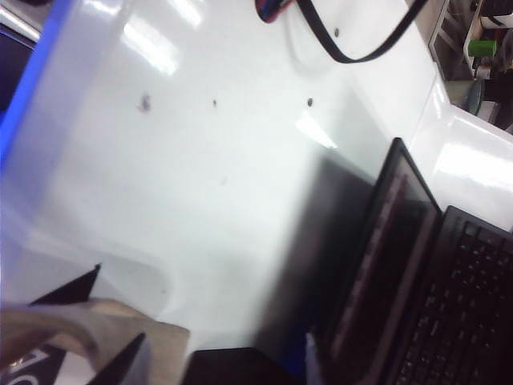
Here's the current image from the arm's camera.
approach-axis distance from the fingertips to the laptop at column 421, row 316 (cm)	24
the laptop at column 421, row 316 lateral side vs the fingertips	right
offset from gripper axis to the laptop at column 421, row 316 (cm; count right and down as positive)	19, 25
